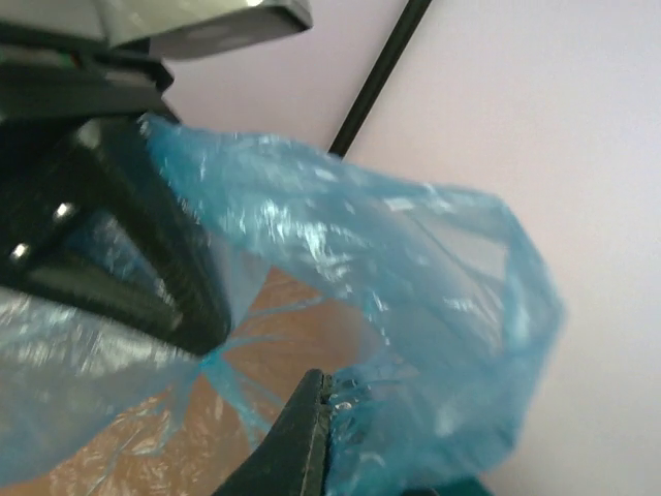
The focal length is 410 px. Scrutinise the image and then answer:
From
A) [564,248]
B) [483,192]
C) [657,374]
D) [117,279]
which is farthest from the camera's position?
[483,192]

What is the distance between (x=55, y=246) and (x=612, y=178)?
0.64m

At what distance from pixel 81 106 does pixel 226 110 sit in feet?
2.40

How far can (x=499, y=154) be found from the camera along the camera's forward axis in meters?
0.67

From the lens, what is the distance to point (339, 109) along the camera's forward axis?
2.988 ft

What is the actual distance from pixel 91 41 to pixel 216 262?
0.07 m

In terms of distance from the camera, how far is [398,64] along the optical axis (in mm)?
841

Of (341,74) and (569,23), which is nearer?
(569,23)

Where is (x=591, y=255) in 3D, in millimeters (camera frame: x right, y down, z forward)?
(369, 14, 565)

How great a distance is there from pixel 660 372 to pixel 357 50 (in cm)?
74.3

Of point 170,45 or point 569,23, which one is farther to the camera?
point 569,23

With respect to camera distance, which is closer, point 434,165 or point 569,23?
point 569,23

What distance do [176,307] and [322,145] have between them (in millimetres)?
865

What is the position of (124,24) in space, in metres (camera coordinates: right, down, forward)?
(-0.048, -0.052, 0.093)

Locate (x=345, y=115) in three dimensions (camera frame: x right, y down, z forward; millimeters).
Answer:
(35, -301, 931)

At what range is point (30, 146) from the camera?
90mm

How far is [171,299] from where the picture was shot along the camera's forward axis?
134 mm

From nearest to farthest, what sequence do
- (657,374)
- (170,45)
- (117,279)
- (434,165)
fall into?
1. (170,45)
2. (117,279)
3. (657,374)
4. (434,165)

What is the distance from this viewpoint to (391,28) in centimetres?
83.1

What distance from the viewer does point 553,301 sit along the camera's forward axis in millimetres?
599

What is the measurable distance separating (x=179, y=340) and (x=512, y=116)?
2.189 ft

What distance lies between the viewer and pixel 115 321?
0.13 m

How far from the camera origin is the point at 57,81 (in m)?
0.09
